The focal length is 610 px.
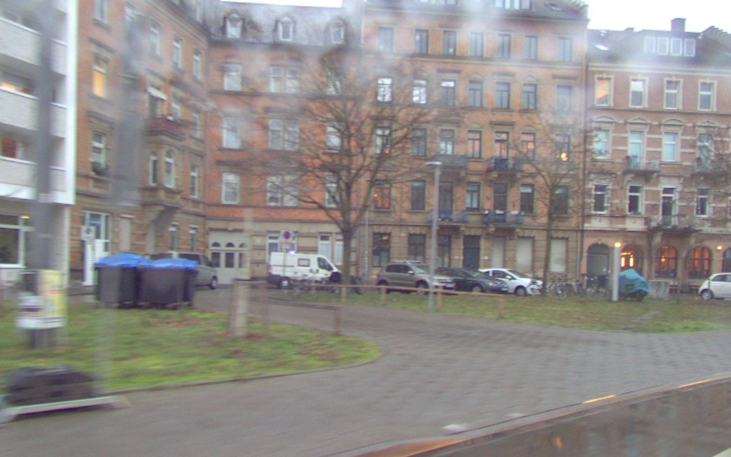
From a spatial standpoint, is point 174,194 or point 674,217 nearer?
point 174,194

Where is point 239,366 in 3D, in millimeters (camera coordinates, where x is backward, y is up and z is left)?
(-8382, -1873, 1784)

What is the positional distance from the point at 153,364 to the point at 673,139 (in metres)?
47.3

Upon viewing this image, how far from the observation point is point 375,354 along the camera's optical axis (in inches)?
393

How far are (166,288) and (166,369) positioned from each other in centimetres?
1000

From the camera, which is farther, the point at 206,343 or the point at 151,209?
the point at 151,209

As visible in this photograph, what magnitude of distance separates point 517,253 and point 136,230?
26.0 metres

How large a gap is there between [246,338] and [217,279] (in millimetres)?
30899

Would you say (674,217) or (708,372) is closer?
(708,372)

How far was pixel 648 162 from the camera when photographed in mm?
47140

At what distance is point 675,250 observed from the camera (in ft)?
192

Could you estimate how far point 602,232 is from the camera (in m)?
46.0

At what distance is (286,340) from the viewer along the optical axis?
1043 cm

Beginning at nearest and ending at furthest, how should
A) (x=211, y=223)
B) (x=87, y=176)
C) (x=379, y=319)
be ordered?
(x=379, y=319) < (x=87, y=176) < (x=211, y=223)

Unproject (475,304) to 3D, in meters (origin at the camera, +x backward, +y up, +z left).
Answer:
(-23.51, -2.74, -4.00)

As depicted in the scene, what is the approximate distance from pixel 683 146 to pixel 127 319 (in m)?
44.8

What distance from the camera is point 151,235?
112 ft

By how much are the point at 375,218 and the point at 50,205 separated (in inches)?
1334

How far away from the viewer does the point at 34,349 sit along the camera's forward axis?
8398mm

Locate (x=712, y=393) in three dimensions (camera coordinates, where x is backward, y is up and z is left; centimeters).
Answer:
(-864, -210, -448)

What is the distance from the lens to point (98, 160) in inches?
1185

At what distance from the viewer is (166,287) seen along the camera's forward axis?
17073 mm

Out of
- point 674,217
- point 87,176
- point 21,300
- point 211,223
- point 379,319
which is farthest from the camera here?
point 674,217
